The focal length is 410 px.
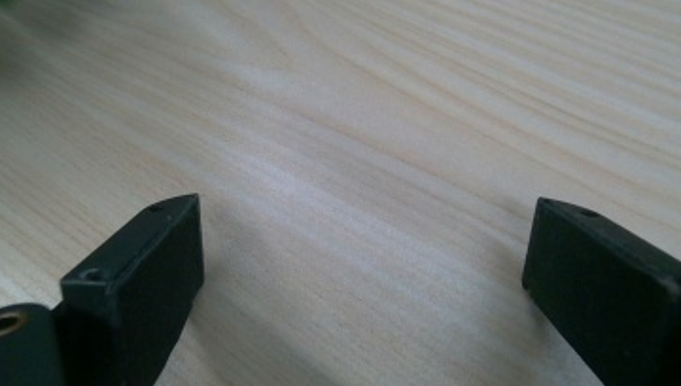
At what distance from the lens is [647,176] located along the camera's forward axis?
120mm

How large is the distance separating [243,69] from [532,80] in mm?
96

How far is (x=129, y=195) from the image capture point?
111mm

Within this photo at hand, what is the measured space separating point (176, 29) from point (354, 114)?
7.3 centimetres

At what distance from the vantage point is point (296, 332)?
96 millimetres

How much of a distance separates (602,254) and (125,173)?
0.114 m

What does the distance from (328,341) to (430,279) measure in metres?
0.029

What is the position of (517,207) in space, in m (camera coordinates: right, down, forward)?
(0.048, 0.004, 0.114)

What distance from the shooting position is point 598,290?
0.068 metres

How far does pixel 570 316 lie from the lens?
0.247ft

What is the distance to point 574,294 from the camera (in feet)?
0.244

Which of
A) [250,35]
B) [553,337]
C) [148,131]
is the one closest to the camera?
[553,337]

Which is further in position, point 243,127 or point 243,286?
point 243,127

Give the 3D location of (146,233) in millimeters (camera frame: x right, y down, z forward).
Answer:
(-32, 7, 67)

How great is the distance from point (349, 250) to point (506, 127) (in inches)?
2.49

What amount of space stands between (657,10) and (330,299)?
16.1 centimetres

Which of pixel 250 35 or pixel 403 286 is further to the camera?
pixel 250 35

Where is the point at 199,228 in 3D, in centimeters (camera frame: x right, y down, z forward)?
(-3.0, 0.7, 8.5)

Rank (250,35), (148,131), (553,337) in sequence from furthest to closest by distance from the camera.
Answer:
(250,35)
(148,131)
(553,337)

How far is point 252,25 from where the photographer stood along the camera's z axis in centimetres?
14.5

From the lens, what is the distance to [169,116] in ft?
0.408

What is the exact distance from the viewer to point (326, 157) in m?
0.119
